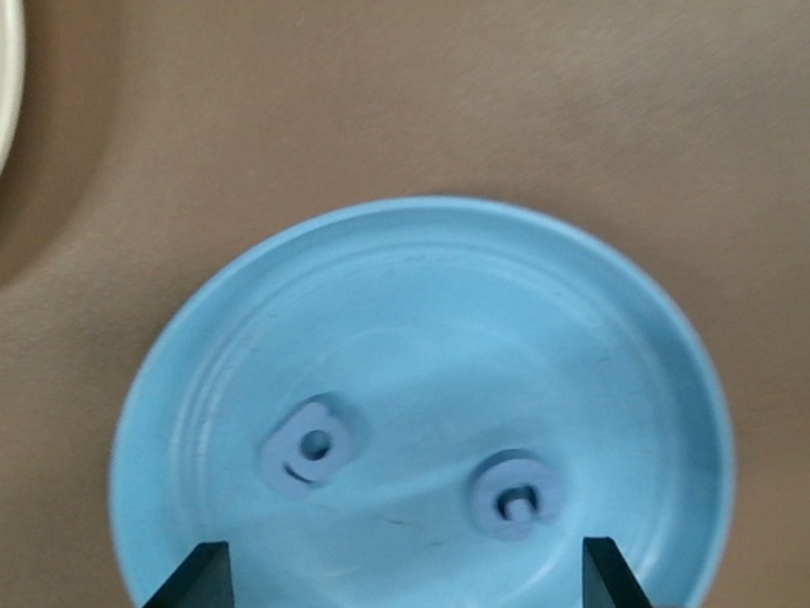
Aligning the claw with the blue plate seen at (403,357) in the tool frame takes 0.003 meters to the left and 0.047 meters up.
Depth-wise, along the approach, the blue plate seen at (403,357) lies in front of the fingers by 0.042 meters.
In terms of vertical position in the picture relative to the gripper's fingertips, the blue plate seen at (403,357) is further up.
